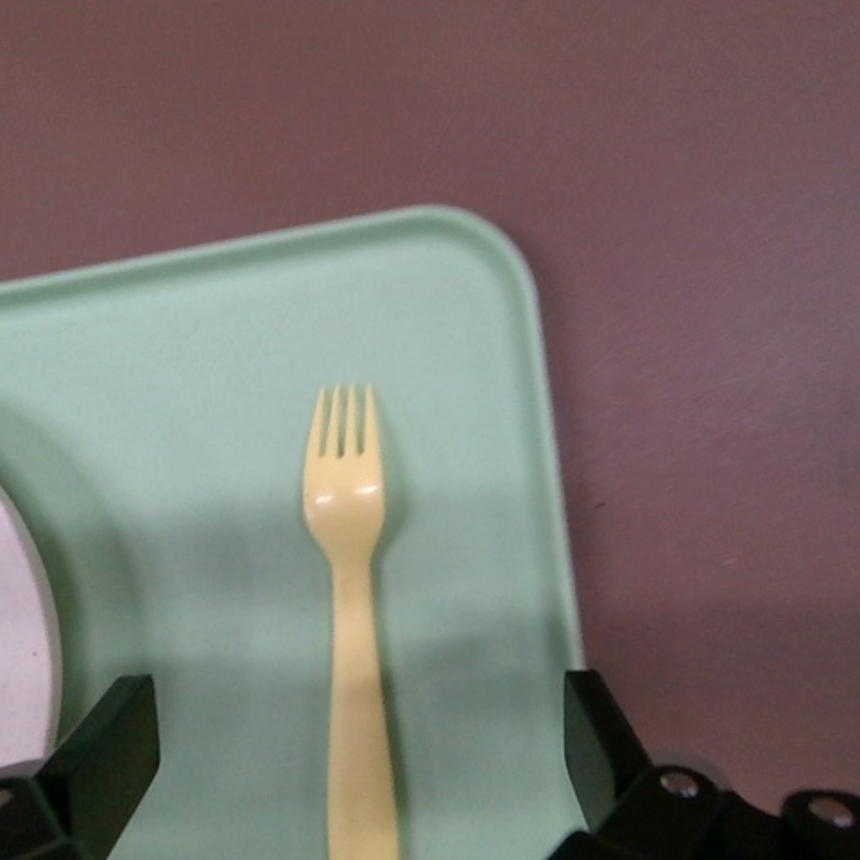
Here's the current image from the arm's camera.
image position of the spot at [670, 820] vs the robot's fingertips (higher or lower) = lower
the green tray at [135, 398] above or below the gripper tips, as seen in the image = above
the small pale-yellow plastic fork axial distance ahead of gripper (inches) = 2.2
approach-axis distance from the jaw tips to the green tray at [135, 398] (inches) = 3.2
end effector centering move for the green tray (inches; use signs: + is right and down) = [-3.2, -2.5]
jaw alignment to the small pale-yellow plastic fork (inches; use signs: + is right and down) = [-0.4, -1.7]
